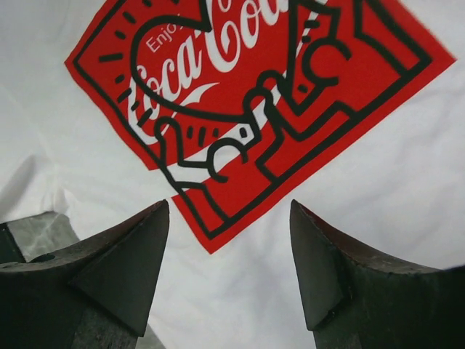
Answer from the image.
Suppose the picture is rotated 270 degrees clockwise. Is the white t-shirt seen at (365, 148) then in the bottom or top half?
Top
If I pad the canvas so the white cloth seen at (391, 192) ends up centred, which side needs no padding, left or right?
Left
